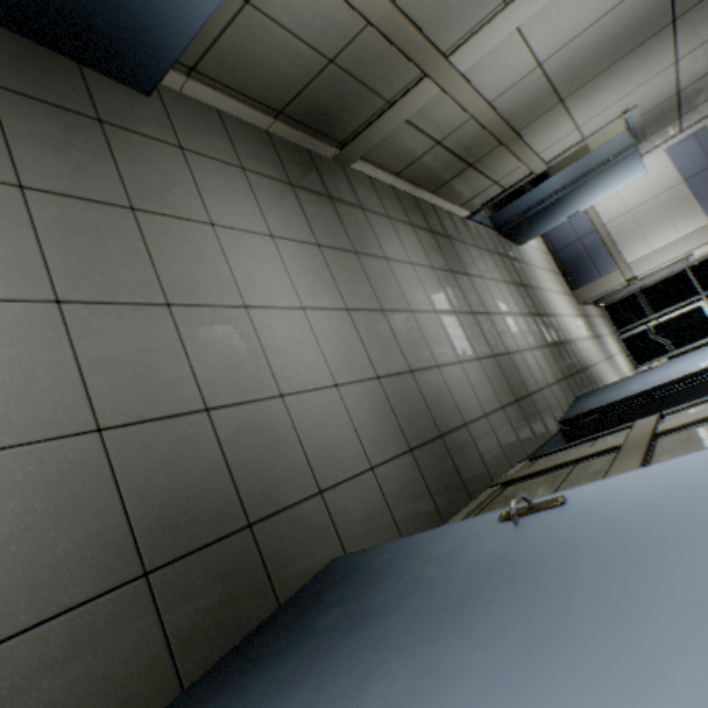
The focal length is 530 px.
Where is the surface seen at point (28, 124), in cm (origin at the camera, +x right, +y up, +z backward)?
(-135, 95, -206)

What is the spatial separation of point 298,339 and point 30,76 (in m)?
1.74

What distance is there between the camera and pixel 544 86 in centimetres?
505

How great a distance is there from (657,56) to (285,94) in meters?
4.07

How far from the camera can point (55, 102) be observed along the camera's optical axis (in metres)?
2.23

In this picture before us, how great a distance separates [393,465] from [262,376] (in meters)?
1.04

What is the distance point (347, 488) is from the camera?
8.74 feet

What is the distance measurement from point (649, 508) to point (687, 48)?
19.6ft

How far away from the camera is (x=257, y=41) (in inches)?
120

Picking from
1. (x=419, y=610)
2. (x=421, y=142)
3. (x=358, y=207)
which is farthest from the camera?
(x=421, y=142)

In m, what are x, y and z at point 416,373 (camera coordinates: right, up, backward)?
(0.43, -0.15, -3.92)

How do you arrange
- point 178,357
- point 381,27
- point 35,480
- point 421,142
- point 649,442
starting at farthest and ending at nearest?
point 421,142
point 381,27
point 649,442
point 178,357
point 35,480

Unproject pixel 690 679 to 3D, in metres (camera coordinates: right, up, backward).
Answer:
(0.46, -0.45, -0.77)

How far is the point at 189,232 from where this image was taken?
8.46 feet

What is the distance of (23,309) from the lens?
1.69m

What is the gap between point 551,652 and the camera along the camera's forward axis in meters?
0.96

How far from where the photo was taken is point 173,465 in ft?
6.21

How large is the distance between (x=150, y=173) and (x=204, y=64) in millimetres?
940

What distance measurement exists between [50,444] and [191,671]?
0.85 meters

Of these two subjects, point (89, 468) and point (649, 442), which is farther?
point (649, 442)

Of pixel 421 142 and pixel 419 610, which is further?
pixel 421 142

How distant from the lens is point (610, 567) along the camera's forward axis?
46.2 inches

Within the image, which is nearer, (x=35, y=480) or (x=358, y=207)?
(x=35, y=480)
